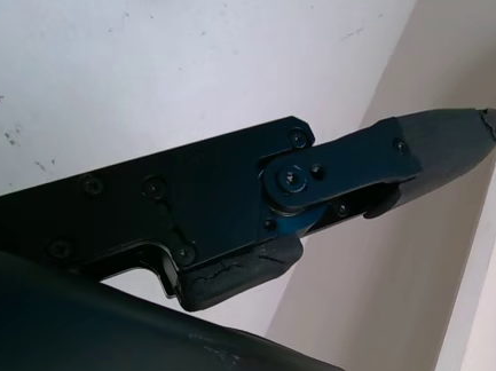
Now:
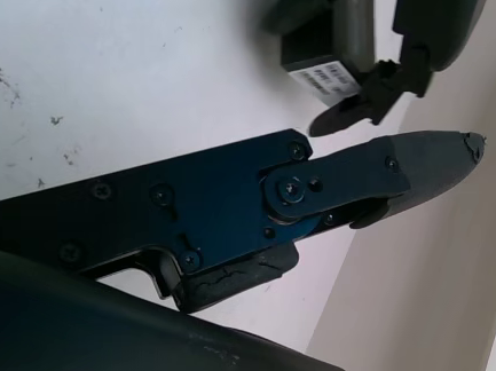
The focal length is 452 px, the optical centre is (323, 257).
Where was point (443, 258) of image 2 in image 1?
[398, 262]
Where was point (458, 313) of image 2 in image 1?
[412, 316]
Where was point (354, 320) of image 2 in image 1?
[309, 322]
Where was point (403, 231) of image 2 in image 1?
[360, 236]
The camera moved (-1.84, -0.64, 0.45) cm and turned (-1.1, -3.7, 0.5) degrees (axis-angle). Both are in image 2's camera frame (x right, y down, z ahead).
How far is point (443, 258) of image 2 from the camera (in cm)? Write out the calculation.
Match in image 1: (398, 262)
Lens distortion: small
With the camera's turn undone = (398, 262) rotated by (1.1, 3.7, -0.5) degrees = (428, 253)
Parallax in x = 428 − 443 = -15 px
Pixels from centre = 428 − 323 = 105 px
Depth = (focal length × move right − pixels from centre × move ahead) / parallax = (452 × (-1.84) − 105 × 0.45) / (-15) = (-831.68 − 47.25) / (-15) = -878.93 / (-15) = 58.6 cm
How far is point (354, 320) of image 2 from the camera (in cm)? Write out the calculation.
Match in image 1: (309, 322)
Lens distortion: small
With the camera's turn undone = (309, 322) rotated by (1.1, 3.7, -0.5) degrees = (339, 313)
Parallax in x = 339 − 354 = -15 px
Pixels from centre = 339 − 323 = 16 px
Depth = (focal length × move right − pixels from centre × move ahead) / parallax = (452 × (-1.84) − 16 × 0.45) / (-15) = (-831.68 − 7.2) / (-15) = -838.88 / (-15) = 55.9 cm
